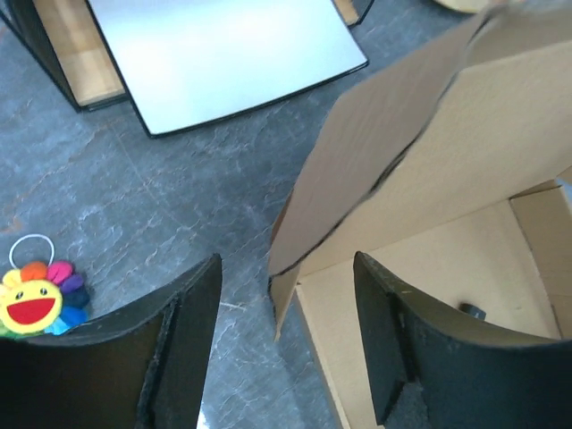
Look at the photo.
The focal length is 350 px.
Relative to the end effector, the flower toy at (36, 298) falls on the left.
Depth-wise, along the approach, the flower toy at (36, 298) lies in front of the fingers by 0.04 m.
